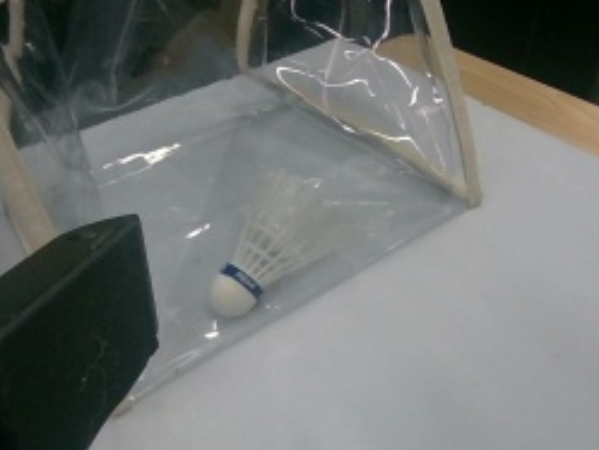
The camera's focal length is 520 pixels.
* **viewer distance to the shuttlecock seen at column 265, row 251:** 31.1 centimetres
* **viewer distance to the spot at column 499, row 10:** 135.1 centimetres
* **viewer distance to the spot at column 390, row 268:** 30.6 centimetres
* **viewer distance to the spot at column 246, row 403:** 25.4 centimetres
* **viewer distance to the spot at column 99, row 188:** 40.4 centimetres
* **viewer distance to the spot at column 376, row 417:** 23.8 centimetres
